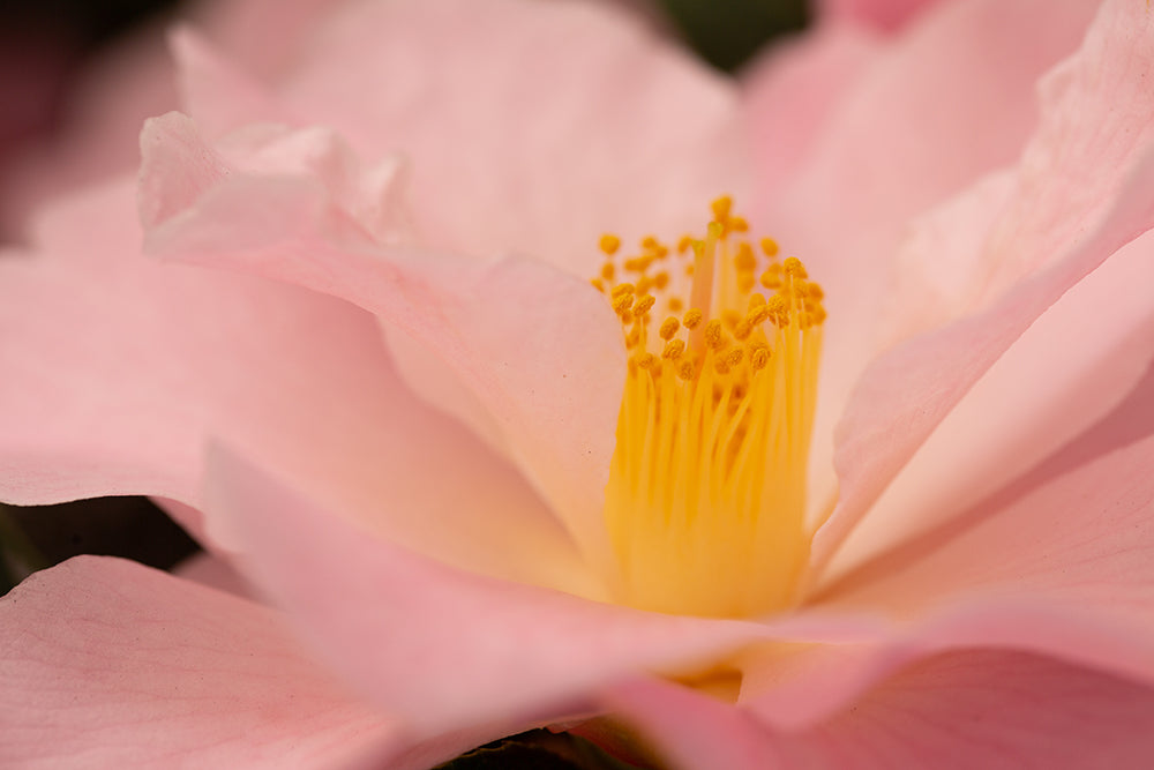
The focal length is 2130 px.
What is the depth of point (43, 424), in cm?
13.3
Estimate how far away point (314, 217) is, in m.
0.111
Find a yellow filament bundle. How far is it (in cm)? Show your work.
Position in the image: (711, 421)
Endpoints: (711, 615), (718, 200)
Span in the image = sqrt((718 - 711)**2 + (615 - 200)**2) = 415 px
Actual span ~ 2.6 cm
Depth = focal length * actual span / span in the image = 2130 * 2.6 / 415 = 13.3 cm
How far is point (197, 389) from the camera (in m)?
0.139
